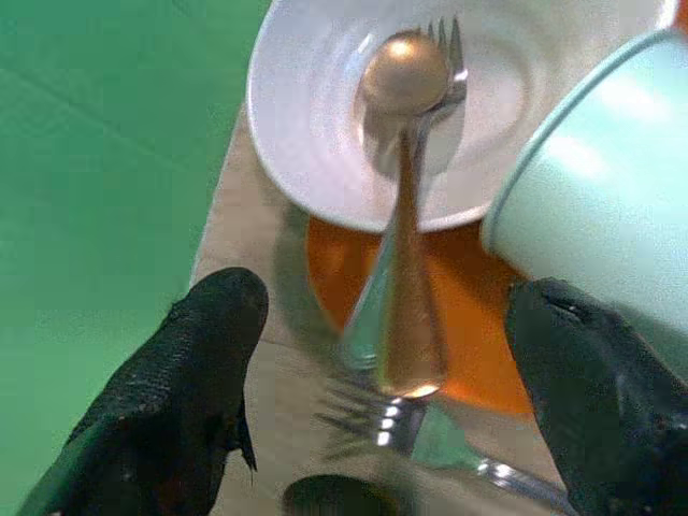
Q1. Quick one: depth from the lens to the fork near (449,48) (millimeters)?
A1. 204 mm

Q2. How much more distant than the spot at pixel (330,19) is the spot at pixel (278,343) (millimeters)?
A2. 34 mm

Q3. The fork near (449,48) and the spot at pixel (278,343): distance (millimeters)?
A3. 172 mm

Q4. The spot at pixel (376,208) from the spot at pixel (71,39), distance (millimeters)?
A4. 162 mm

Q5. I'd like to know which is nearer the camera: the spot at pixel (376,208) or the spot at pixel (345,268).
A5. the spot at pixel (376,208)

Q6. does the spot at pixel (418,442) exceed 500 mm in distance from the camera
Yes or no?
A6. no

